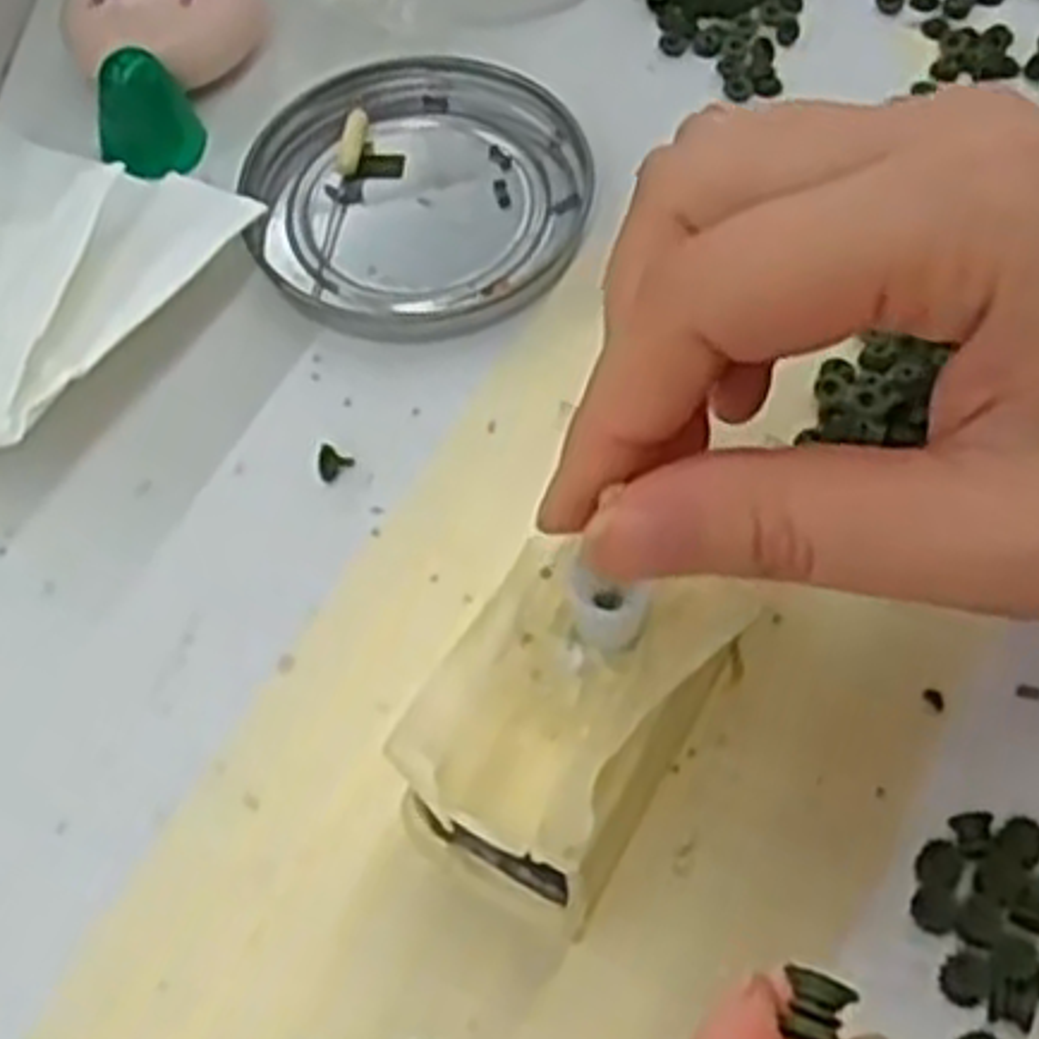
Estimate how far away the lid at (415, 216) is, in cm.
34.9
